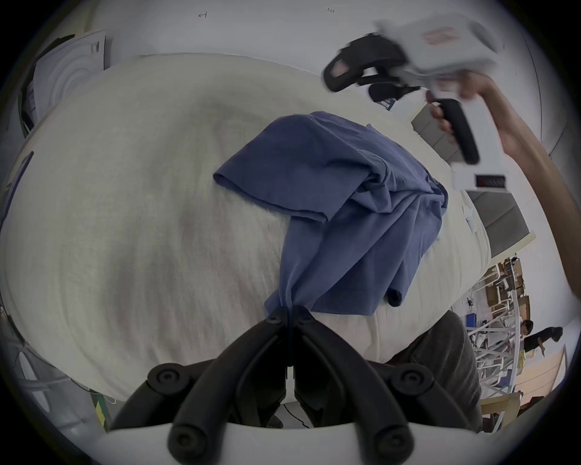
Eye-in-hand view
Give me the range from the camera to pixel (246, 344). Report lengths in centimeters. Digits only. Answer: 6.4
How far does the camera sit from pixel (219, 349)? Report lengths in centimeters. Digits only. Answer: 11.3
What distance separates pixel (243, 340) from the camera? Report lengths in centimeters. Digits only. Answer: 6.8
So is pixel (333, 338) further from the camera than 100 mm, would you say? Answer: no
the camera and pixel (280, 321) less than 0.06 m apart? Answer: no
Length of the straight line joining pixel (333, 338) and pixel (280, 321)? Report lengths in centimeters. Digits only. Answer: 3.1
